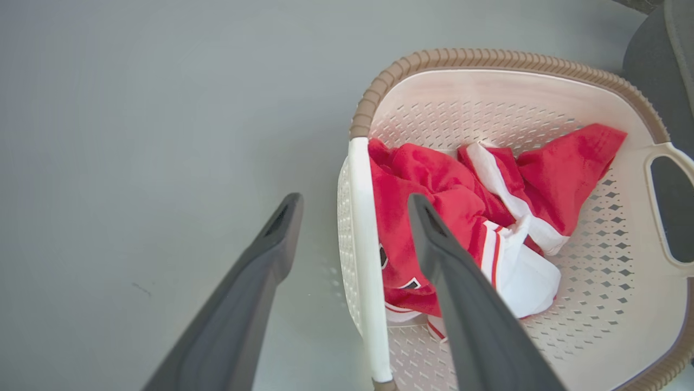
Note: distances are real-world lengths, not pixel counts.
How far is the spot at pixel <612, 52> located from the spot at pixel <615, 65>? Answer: 0.8 inches
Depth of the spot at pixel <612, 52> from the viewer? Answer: 14.0 inches
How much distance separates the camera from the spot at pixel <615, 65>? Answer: 13.9 inches
